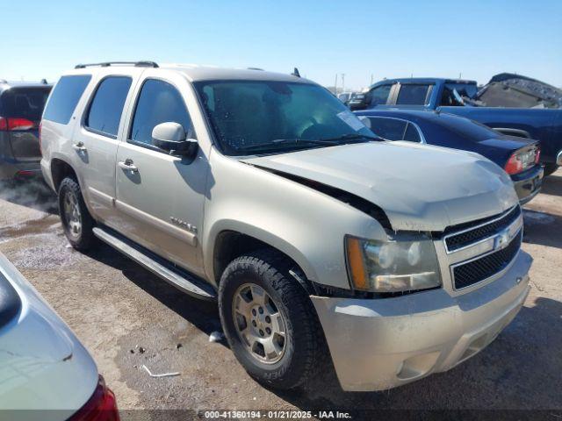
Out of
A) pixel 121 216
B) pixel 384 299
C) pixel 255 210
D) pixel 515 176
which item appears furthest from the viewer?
pixel 515 176

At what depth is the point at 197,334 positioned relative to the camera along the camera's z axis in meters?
3.31

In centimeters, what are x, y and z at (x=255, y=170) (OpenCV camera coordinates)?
(-15, -23, 257)

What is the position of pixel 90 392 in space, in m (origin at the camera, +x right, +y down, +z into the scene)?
(-0.53, 0.51, 1.22)

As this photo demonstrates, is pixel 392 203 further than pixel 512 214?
No

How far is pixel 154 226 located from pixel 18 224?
3589 millimetres

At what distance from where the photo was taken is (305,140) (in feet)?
10.5

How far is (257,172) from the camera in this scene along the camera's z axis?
255cm

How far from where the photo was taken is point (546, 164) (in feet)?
26.7

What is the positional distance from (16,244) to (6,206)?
2.02m

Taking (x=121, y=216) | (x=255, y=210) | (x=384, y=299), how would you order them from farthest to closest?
(x=121, y=216), (x=255, y=210), (x=384, y=299)

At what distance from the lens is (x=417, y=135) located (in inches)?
221

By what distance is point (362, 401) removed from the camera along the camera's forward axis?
2.62 m

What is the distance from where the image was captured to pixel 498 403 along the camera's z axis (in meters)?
2.60

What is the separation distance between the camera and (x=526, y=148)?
540 cm

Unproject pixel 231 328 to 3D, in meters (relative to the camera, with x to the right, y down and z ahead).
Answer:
(-0.32, 0.76, 2.85)

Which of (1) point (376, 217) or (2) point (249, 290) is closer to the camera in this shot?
(1) point (376, 217)

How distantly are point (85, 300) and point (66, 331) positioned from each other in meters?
2.67

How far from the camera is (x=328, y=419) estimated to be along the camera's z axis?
248cm

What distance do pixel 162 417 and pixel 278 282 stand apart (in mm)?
1027

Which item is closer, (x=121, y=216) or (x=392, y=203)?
(x=392, y=203)

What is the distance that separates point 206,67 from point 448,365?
109 inches

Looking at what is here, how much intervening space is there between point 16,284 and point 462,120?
5.73m
